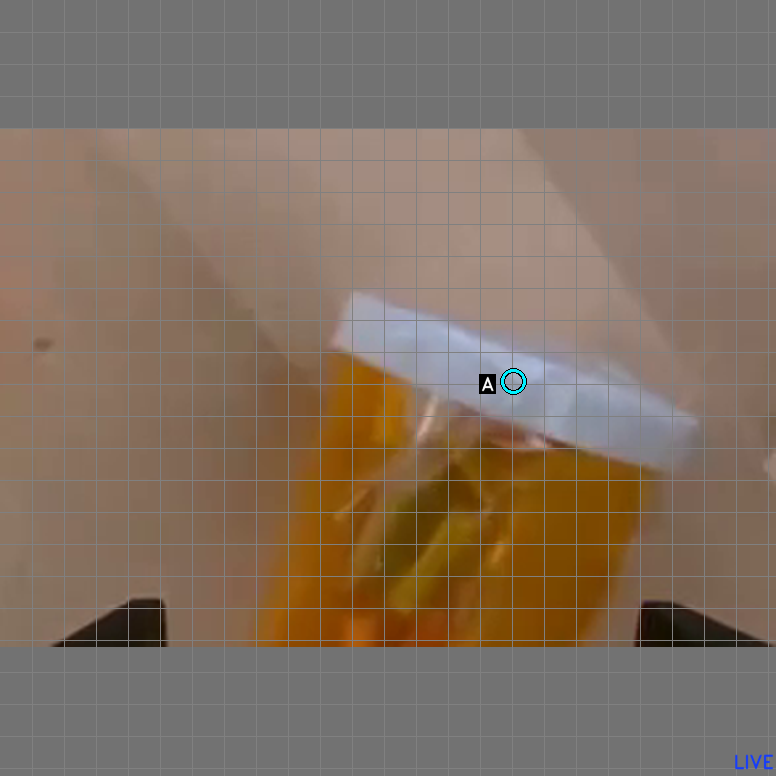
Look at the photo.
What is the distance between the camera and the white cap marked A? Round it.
Roughly 4 in
